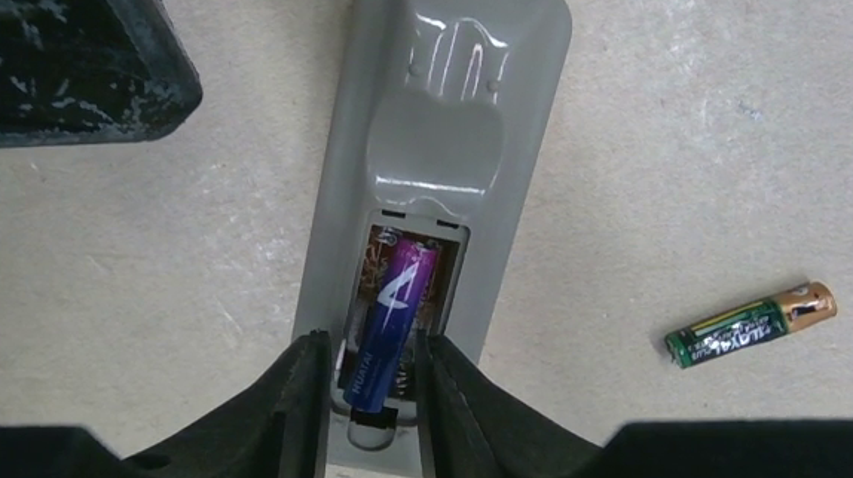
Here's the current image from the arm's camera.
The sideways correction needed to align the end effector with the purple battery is 0.4 cm to the right.
